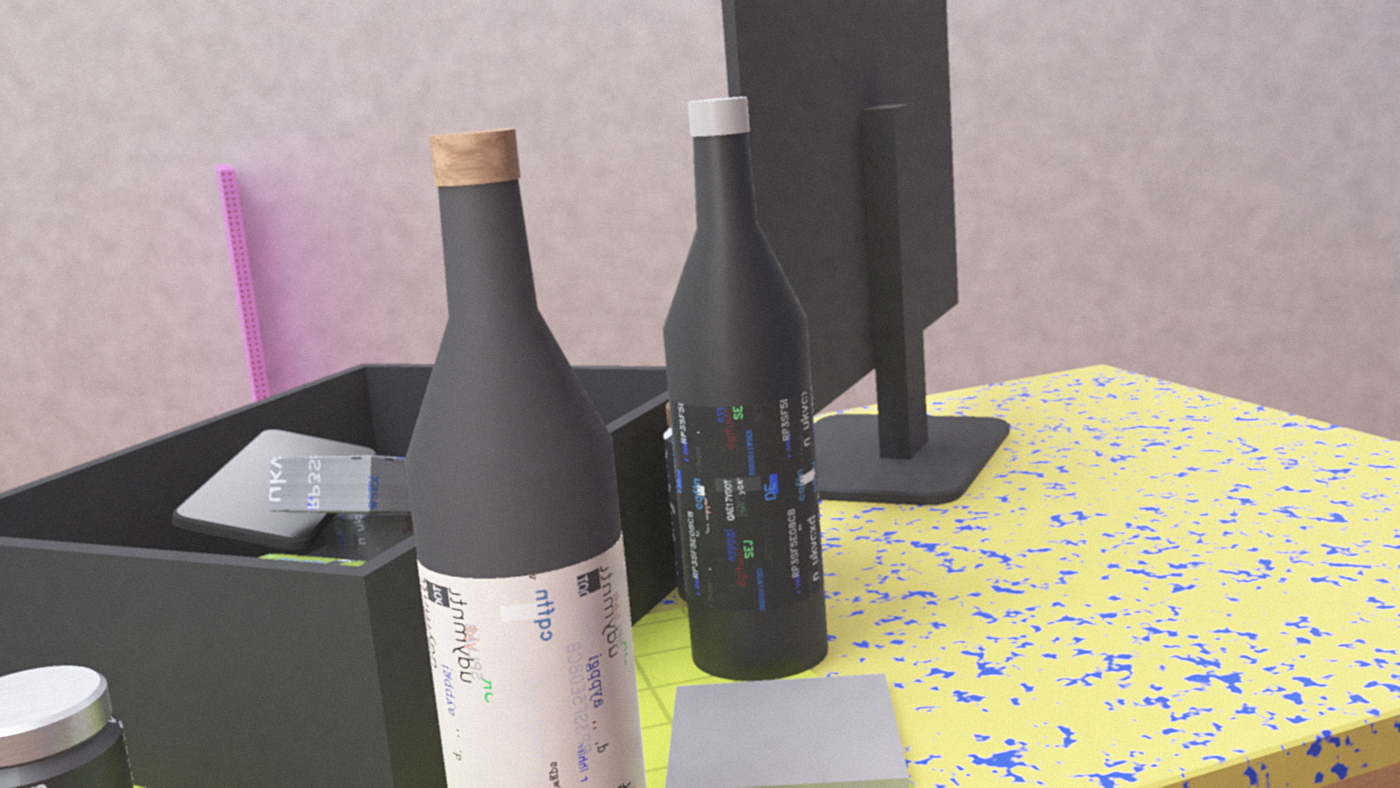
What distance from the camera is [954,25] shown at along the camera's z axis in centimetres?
356.3

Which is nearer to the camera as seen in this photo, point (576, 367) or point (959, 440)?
point (576, 367)

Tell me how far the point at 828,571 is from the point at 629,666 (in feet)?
1.25

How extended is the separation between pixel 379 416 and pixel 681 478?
0.40 meters

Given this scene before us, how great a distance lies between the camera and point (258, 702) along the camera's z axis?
24.63 inches

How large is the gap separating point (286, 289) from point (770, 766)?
3.55 m

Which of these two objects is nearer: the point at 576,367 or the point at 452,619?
the point at 452,619

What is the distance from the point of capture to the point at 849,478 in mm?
1043

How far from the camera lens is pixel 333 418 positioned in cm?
101.2

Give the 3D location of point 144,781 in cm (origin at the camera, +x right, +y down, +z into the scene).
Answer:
(-26.9, 18.8, 66.9)

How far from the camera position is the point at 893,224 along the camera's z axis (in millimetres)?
1039

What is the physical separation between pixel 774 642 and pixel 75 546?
0.35m

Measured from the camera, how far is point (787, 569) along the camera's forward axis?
28.36 inches

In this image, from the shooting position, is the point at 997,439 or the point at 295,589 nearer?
the point at 295,589

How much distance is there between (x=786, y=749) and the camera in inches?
25.28

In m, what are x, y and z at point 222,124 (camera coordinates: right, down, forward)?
(-1.328, -0.750, 3.842)

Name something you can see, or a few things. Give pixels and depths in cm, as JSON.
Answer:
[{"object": "monitor", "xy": [862, 225], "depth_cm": 104.1}, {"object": "box", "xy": [339, 485], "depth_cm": 73.7}]

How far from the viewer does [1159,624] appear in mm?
762
